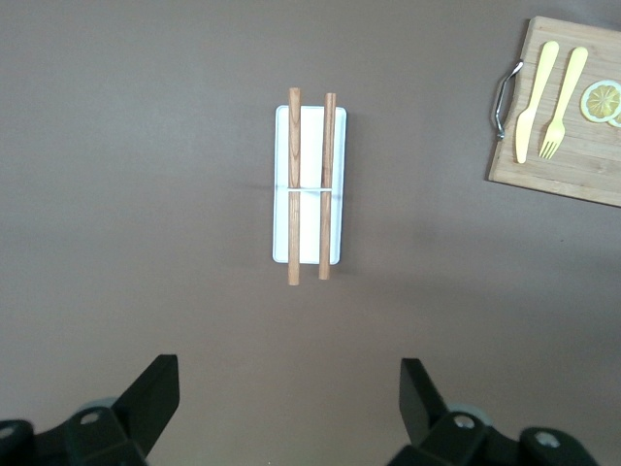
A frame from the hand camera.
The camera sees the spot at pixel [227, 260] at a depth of sixty centimetres.
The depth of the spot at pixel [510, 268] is sixty centimetres.
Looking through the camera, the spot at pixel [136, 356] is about sixty-three centimetres away.
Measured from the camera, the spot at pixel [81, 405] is sixty-four centimetres away.
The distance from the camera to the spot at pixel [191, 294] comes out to sixty-one centimetres.
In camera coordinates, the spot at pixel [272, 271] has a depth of sixty-one centimetres.
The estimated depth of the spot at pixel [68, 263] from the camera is sixty centimetres.
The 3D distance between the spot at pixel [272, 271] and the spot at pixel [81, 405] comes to forty-one centimetres.
